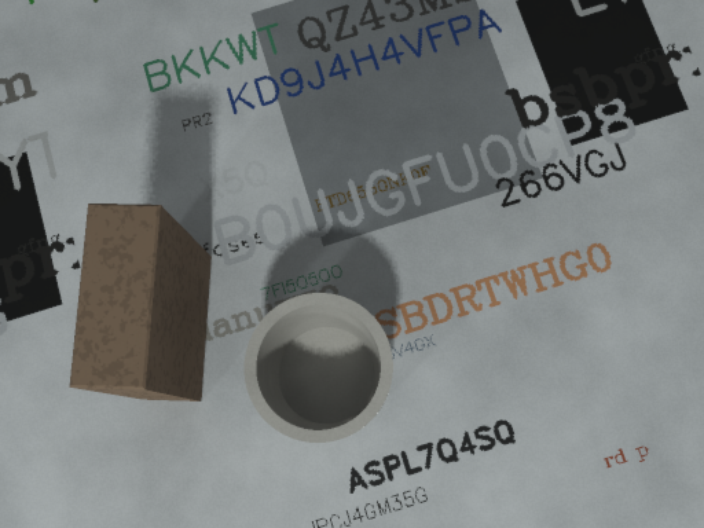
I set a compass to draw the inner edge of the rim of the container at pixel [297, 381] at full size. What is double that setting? 0.045 meters
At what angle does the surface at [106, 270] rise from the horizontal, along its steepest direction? 0°
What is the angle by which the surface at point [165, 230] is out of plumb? 0°
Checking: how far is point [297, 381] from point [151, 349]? 0.083 meters
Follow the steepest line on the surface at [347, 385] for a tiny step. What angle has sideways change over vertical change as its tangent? 90°
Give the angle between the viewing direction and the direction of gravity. 12°
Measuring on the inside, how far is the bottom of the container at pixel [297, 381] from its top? 0.039 meters
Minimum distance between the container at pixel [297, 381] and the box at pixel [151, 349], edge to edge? 0.024 meters
